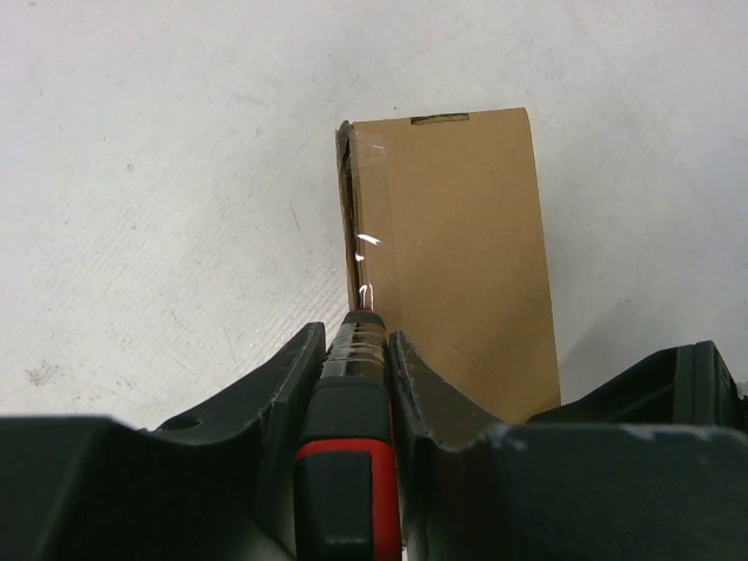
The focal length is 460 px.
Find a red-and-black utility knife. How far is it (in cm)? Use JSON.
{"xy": [351, 480], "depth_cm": 7.8}
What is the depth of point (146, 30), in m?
0.30
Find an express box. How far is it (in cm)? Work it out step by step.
Pixel: (449, 246)
Edge pixels: (348, 279), (546, 261)
Size in pixels = sqrt((546 - 348)^2 + (279 - 261)^2) = 199 px
Physical size: about 10.3 cm
Distance = focal length * physical size / size in pixels = 460 * 10.3 / 199 = 23.8 cm
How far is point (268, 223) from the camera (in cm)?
28.6
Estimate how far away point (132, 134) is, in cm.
29.2
